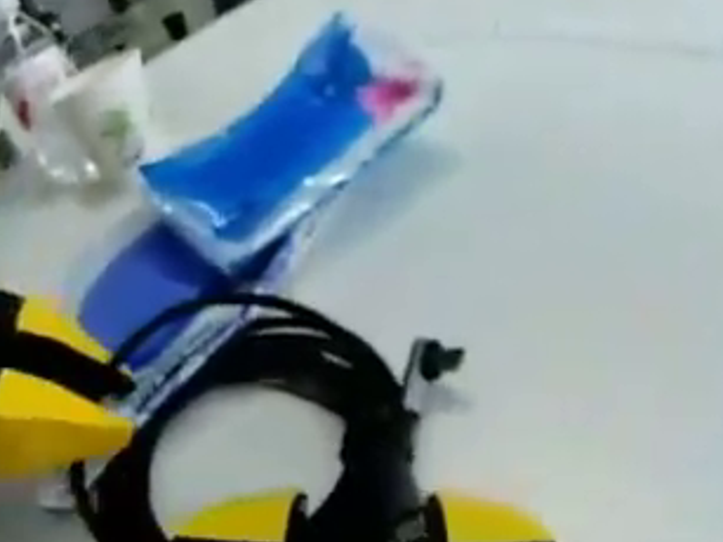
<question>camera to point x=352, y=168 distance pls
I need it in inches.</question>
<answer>7.9 inches</answer>
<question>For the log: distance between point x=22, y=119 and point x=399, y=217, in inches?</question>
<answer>12.8 inches</answer>
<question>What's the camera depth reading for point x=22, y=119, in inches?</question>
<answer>12.7 inches</answer>
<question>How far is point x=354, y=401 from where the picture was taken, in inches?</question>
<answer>5.7 inches</answer>
